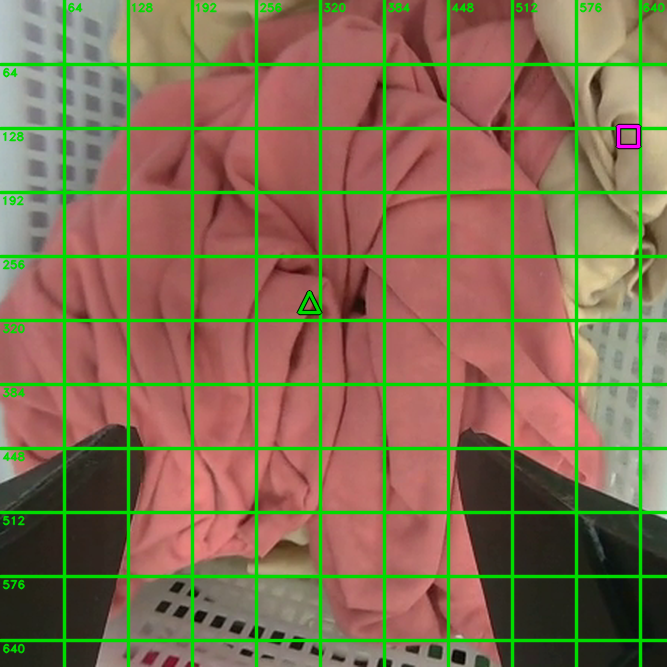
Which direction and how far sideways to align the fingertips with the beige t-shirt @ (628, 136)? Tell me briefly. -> Just about 9 centimeters to the right.
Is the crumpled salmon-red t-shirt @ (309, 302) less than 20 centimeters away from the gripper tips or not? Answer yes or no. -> yes
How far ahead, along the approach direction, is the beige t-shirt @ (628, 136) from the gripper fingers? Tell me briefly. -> Looks like 6 centimeters.
